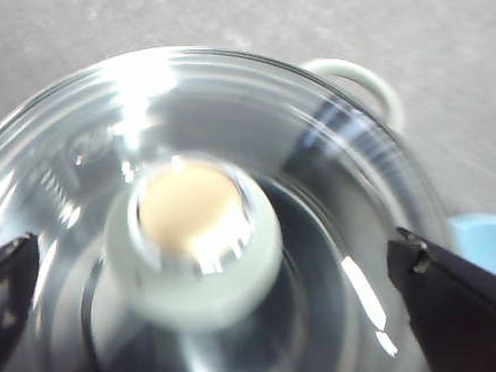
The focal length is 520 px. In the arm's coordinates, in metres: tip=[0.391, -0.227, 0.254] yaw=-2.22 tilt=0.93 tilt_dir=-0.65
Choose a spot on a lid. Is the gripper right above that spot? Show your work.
Lid: at (245, 273)
Spot straight below the gripper: (217, 321)
Gap right in the picture ≈ 0.010 m
Gap up in the picture ≈ 0.016 m
Picture right, in the arm's axes = (cos(yaw), sin(yaw)) = (cos(-2.22), sin(-2.22)) = (-0.605, -0.797)
Picture up, in the arm's axes = (-sin(yaw), cos(yaw)) = (0.797, -0.605)
Move = gap right × picture right + gap up × picture up = 0.010 × (-0.605, -0.797) + 0.016 × (0.797, -0.605) = (0.007, -0.018) m
Goal = tip + move = (0.391, -0.227) + (0.007, -0.018) = (0.398, -0.245) m
Length of the move = √(0.007² + (-0.018)²) = 0.019 m
Lined up (within 0.02 m)? 0.019 < 0.02, so yes
